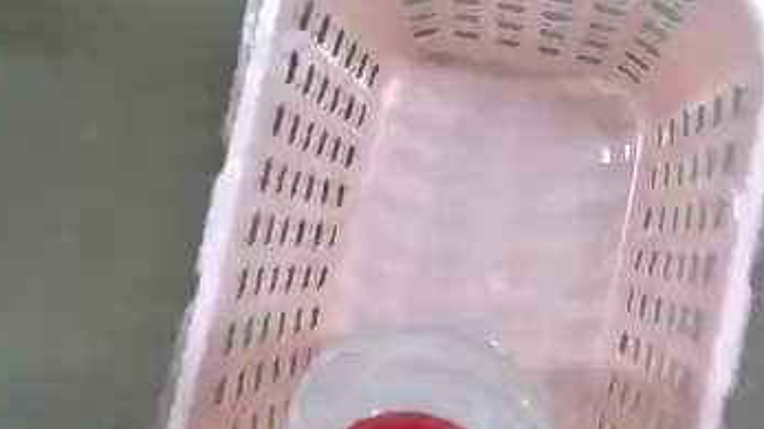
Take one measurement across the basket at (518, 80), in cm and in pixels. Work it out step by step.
Actual size: about 19.2 cm
Opposite edges: (214, 190), (750, 296)
Size in pixels = sqrt((750 - 214)^2 + (296 - 190)^2) = 546 px
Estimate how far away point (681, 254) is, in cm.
36.0
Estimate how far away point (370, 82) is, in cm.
45.3
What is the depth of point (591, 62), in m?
0.435
